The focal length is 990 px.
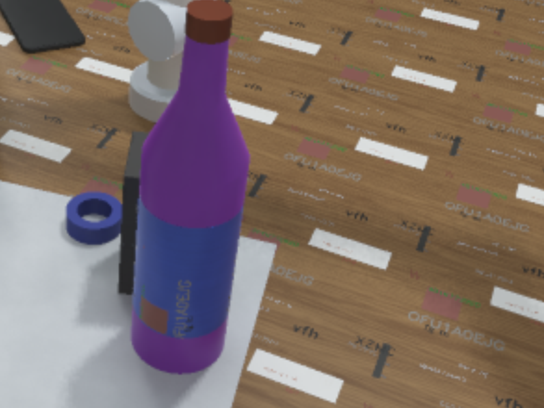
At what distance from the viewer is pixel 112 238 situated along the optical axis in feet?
2.903

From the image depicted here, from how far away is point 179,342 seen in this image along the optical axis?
0.758 m

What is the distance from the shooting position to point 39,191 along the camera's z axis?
92.5cm

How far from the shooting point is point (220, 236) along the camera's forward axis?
701 mm

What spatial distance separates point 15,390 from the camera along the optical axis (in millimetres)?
746
